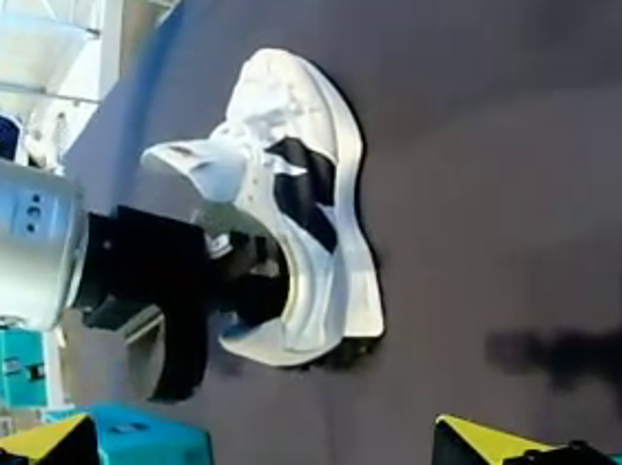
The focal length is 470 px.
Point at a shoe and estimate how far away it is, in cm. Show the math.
Pixel: (282, 160)
Opposite edges: (230, 95), (337, 346)
Apparent size = sqrt((337 - 230)^2 + (346 - 95)^2) = 273 px
Actual size ≈ 22.0 cm
Distance from the camera = focal length * actual size / apparent size = 470 * 22.0 / 273 = 37.9 cm
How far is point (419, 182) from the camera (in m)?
0.34
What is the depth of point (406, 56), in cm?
35.0
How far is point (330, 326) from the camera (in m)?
0.35
